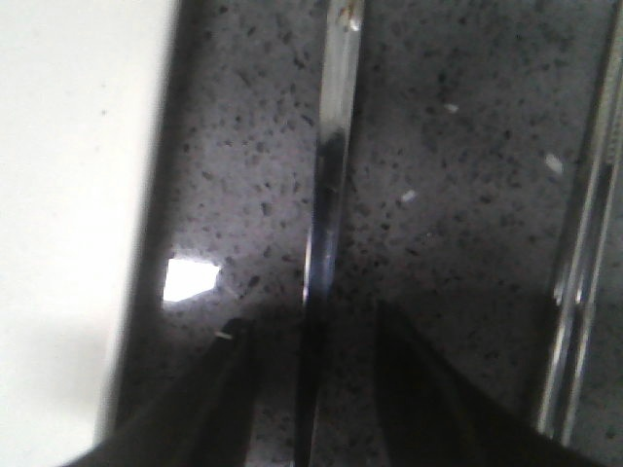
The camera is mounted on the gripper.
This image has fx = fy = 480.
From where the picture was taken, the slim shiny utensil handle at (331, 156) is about 4.7 in away.
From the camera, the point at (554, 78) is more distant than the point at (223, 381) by 1.4 in.
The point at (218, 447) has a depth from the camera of 2.6 in.
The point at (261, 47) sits 4.7 in from the camera.
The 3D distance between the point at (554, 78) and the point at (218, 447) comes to 4.4 in.
